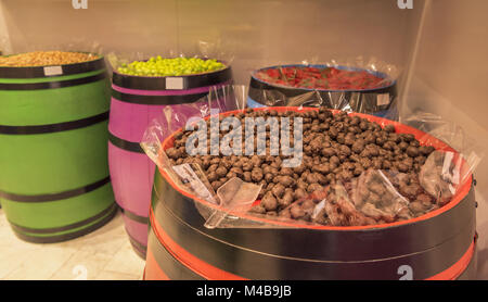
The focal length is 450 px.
The range from the camera to the red candy at pixel 321,78 is one hundred sixty-five centimetres.
The wooden barrel at pixel 305,241 and the red candy at pixel 321,78 sit about ninety-three centimetres from each other.
The longest visible dimension of the red candy at pixel 321,78 is forty-nine centimetres.
The scene depth at the wooden barrel at pixel 305,241 is eighty-four centimetres.
